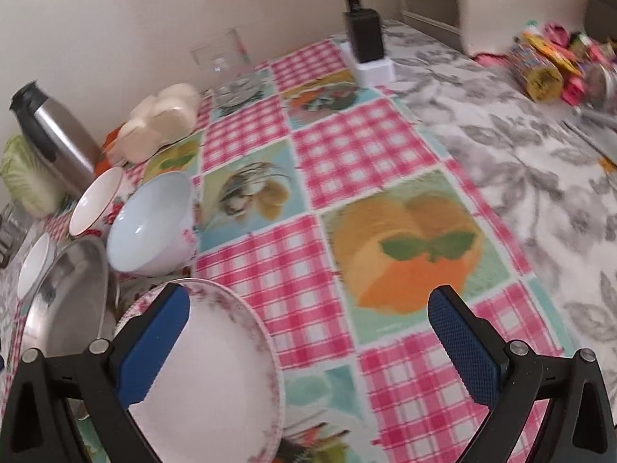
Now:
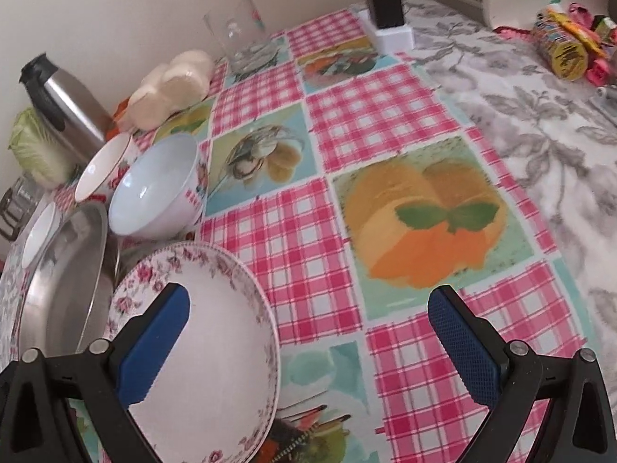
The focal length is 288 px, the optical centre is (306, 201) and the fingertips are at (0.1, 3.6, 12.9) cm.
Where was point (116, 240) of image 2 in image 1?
[114, 275]
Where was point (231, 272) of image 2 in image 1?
[230, 307]
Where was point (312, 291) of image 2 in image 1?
[307, 320]
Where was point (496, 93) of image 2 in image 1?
[473, 124]
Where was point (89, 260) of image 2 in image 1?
[87, 293]
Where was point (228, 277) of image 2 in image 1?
[227, 310]
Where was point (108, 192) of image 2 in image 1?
[103, 227]
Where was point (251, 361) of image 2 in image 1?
[253, 387]
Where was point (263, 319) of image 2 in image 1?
[263, 349]
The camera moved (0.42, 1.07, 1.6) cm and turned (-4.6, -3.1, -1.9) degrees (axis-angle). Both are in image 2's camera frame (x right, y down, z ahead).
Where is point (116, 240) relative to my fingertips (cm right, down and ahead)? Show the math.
Match in image 1: (114, 275)
Lens distortion: too large to triangulate
Estimated depth ≈ 22.1 cm
Right of the camera ≈ -17.4 cm
Down from the camera ≈ 3.6 cm
Offset = (right, down, depth) - fingertips = (-17.4, 3.6, 22.1) - (0.1, 3.6, 12.9) = (-17.5, 0.0, 9.2) cm
Between the fingers? no
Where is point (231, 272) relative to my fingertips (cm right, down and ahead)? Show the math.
Match in image 1: (230, 307)
Lens distortion: too large to triangulate
Estimated depth ≈ 18.3 cm
Right of the camera ≈ -5.0 cm
Down from the camera ≈ 4.8 cm
Offset = (right, down, depth) - fingertips = (-5.0, 4.8, 18.3) - (0.1, 3.6, 12.9) = (-5.1, 1.2, 5.4) cm
Between the fingers? no
